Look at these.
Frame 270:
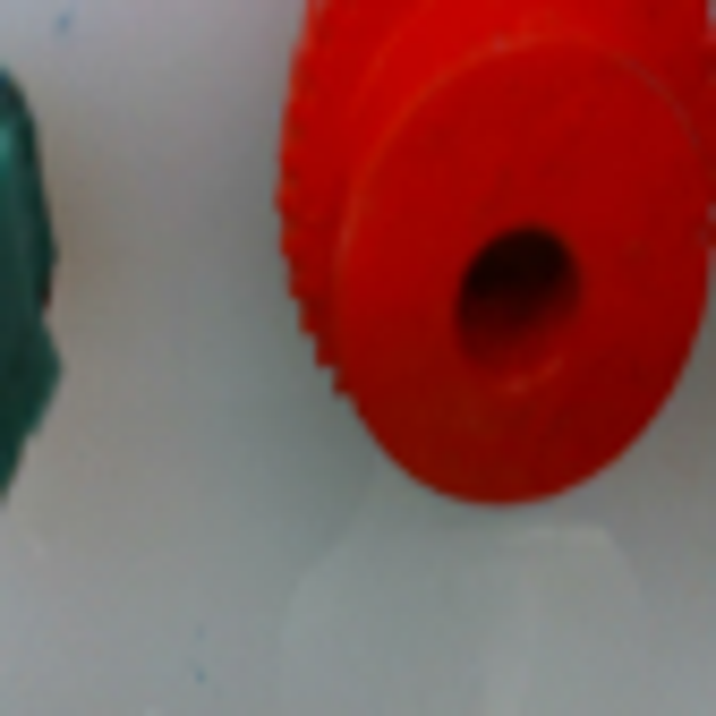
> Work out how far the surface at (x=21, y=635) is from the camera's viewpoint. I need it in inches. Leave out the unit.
11.7
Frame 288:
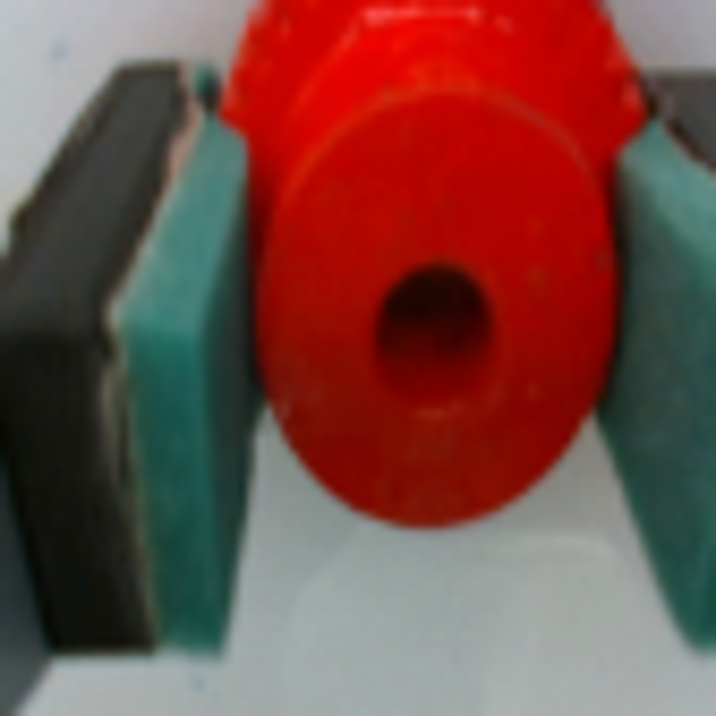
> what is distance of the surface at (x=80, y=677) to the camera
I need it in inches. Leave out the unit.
11.1
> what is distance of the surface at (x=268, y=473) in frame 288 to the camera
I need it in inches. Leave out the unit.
10.2
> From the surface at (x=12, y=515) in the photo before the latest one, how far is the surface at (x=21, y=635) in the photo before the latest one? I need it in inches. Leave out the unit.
2.8
